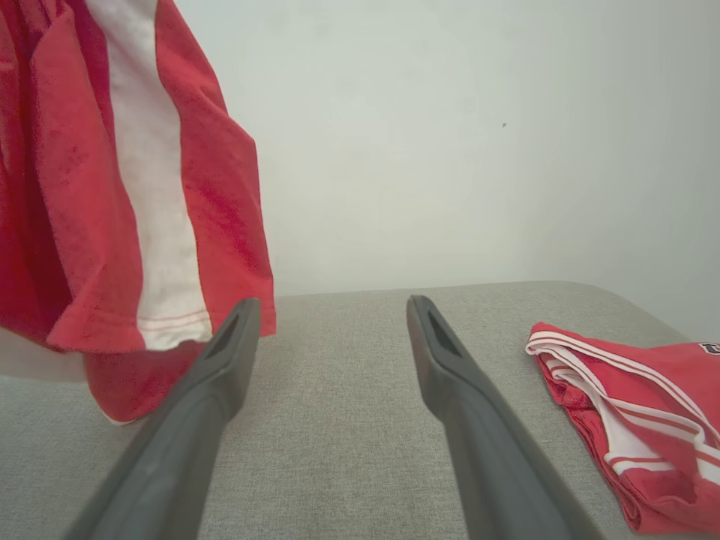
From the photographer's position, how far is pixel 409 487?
217 millimetres

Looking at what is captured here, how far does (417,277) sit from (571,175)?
297mm

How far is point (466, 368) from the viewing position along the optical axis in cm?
8.3

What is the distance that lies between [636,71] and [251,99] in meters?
0.581

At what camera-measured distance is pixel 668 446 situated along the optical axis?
21.3cm

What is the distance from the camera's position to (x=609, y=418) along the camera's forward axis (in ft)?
0.788

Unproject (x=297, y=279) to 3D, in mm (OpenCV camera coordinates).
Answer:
(-113, 16, 667)

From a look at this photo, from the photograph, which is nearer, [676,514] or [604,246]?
[676,514]

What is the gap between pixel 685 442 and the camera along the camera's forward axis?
20.4 cm

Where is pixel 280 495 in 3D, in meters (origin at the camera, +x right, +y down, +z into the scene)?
(-0.048, 0.138, 0.214)

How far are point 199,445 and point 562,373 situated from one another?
11.58 inches

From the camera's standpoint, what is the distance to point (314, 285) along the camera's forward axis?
0.669m

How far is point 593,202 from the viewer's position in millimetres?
635

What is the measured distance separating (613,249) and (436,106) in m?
0.401

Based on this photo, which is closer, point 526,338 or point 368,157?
point 526,338

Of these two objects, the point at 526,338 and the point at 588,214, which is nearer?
the point at 526,338

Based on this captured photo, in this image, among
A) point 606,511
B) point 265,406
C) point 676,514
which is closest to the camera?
point 676,514

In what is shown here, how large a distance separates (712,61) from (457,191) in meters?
0.420

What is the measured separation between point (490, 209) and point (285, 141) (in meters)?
0.355

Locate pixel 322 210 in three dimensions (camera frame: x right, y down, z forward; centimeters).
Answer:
(-6.3, -10.1, 63.2)

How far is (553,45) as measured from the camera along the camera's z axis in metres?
0.559

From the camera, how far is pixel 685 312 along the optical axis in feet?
2.307

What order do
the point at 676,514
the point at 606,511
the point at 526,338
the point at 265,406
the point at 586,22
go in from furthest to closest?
the point at 586,22
the point at 526,338
the point at 265,406
the point at 606,511
the point at 676,514
